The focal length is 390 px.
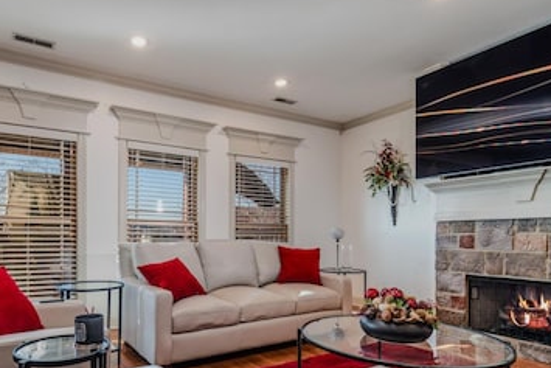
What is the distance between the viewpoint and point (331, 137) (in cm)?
588

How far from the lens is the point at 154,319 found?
2.56 metres

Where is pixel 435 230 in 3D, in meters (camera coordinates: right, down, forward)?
(1.64, 0.53, 4.31)

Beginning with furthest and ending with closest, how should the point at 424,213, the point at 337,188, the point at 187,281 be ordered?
the point at 337,188, the point at 424,213, the point at 187,281

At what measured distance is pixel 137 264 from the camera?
3125 mm

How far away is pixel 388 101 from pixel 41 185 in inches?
160

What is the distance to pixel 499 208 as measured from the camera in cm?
371

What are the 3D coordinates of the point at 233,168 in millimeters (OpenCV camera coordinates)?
(-557, -164, 4806)

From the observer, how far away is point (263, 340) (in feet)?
10.2

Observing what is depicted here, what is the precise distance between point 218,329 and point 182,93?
2.76m

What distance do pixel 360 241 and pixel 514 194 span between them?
217cm

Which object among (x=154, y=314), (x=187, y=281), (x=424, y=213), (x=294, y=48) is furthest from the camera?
(x=424, y=213)

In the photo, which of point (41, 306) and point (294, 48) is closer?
point (41, 306)

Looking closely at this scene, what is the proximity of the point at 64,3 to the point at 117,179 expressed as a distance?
5.43 ft

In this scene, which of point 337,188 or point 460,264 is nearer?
point 460,264

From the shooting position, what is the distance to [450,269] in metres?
3.98

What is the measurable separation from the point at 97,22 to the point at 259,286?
273 centimetres

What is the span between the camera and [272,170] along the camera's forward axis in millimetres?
5247

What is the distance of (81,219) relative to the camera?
359cm

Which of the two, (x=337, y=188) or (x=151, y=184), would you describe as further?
(x=337, y=188)

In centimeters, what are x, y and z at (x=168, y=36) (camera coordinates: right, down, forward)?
(-94, -123, 337)

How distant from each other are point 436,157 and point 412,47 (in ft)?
3.53

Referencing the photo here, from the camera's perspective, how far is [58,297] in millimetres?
3337
